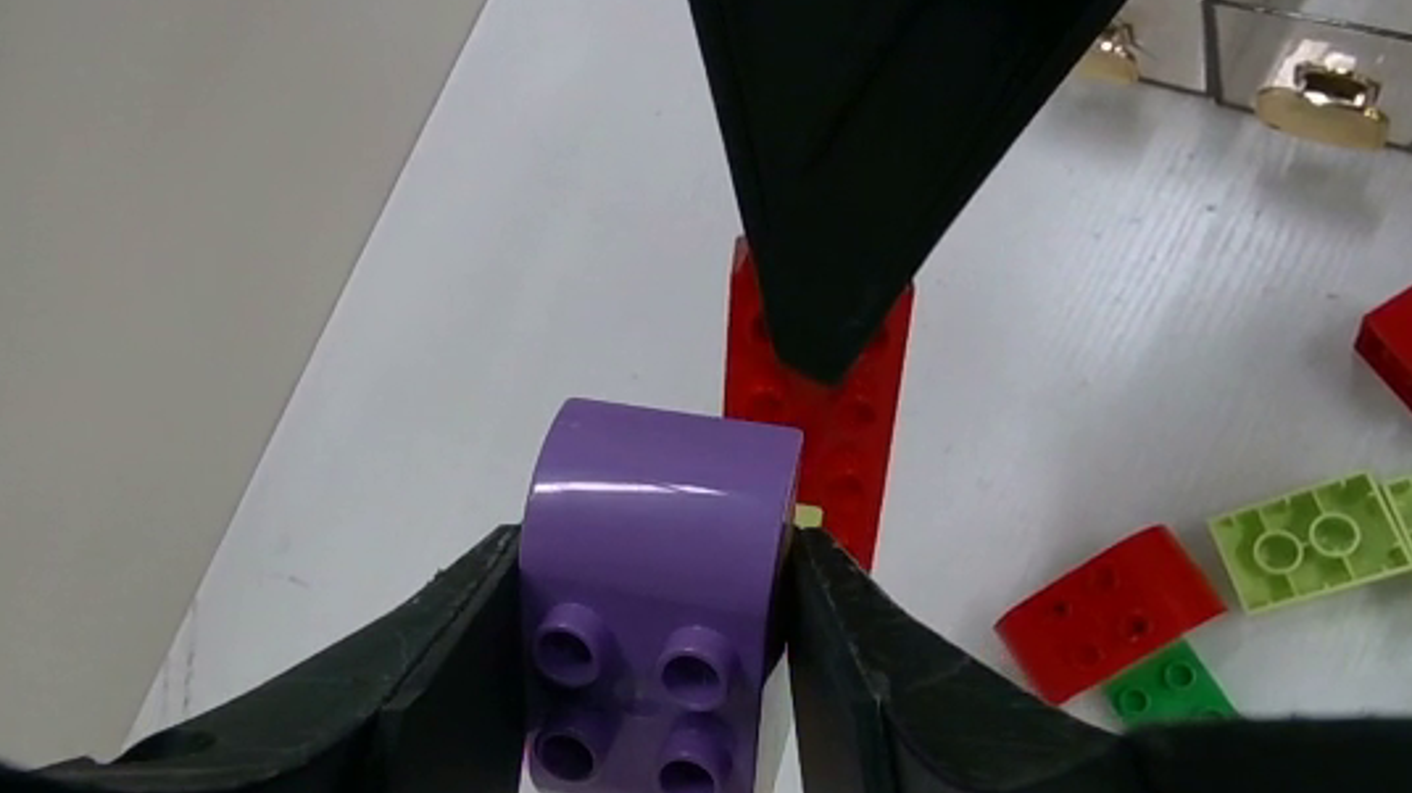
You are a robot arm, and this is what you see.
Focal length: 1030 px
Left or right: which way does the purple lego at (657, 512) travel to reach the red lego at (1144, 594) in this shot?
Right.

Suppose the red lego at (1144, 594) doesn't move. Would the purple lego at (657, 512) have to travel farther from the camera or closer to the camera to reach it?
Farther.

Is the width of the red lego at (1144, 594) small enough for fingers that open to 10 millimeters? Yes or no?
No.

